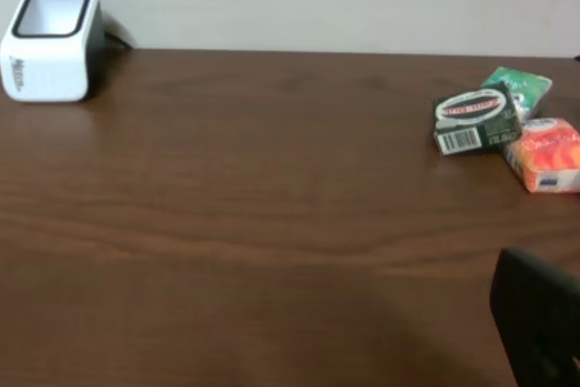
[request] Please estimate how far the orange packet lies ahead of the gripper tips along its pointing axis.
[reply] 255 millimeters
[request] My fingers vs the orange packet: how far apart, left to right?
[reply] 245 millimeters right
